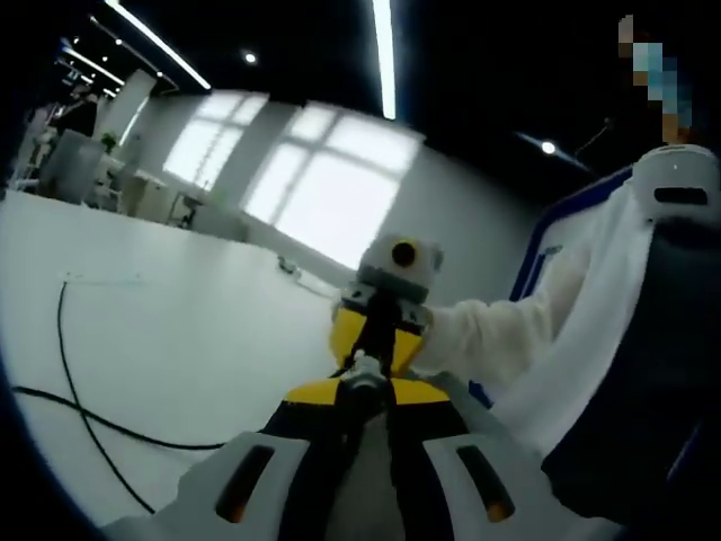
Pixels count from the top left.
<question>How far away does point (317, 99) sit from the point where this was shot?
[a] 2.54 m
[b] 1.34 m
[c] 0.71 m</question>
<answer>a</answer>
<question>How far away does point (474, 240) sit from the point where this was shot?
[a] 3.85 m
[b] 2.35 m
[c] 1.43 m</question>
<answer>b</answer>
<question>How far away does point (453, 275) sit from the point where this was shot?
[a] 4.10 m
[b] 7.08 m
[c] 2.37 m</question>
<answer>c</answer>
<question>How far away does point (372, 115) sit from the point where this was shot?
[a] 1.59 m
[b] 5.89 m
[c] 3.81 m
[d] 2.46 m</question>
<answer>d</answer>
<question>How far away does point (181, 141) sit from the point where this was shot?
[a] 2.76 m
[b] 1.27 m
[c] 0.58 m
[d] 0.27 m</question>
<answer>a</answer>
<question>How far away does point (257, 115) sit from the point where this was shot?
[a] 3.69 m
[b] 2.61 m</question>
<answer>b</answer>
